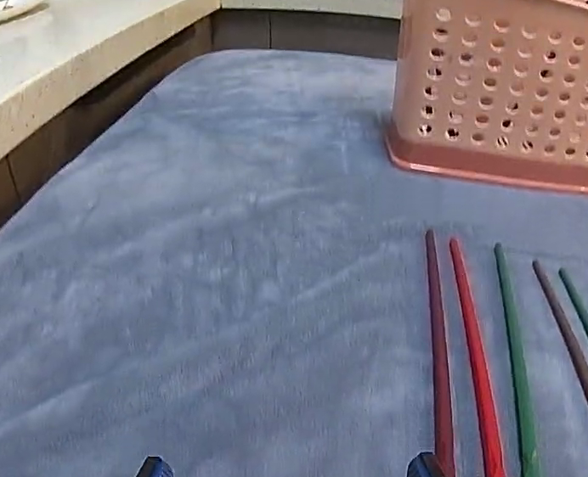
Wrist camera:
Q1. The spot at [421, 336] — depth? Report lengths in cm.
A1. Close to 23.9 centimeters.

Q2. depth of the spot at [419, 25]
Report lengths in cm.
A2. It's 31.4 centimeters away.

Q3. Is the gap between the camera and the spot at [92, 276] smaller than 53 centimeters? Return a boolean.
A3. true

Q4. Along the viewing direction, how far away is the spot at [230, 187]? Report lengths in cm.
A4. Roughly 34.0 centimeters from the viewpoint.

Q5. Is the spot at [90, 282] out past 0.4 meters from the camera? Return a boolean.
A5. false

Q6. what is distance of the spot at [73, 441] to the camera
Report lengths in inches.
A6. Its depth is about 7.3 inches.

